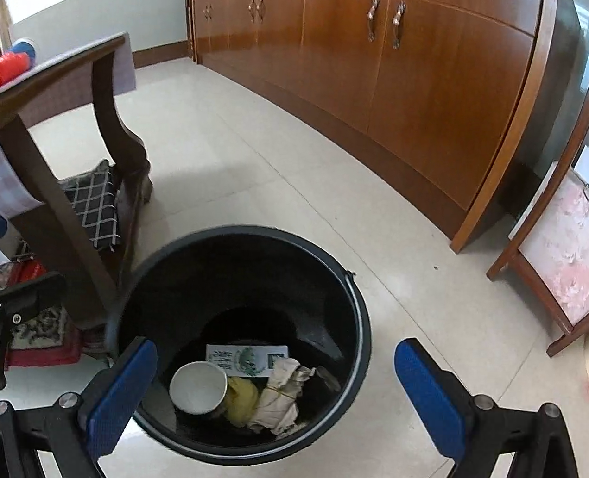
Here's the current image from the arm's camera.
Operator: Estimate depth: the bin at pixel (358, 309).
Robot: 24.7 centimetres
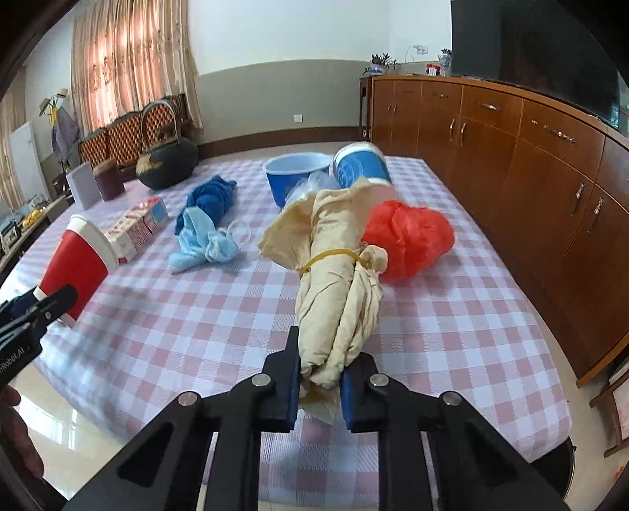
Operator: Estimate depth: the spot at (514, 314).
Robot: 14.8 centimetres
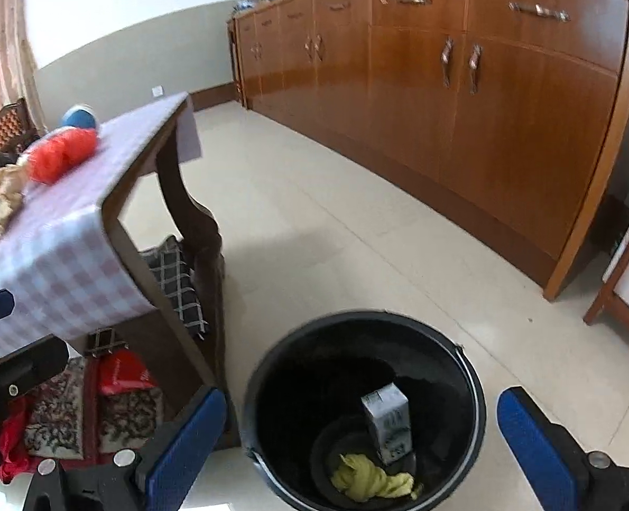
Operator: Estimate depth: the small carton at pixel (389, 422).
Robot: 38.7 centimetres
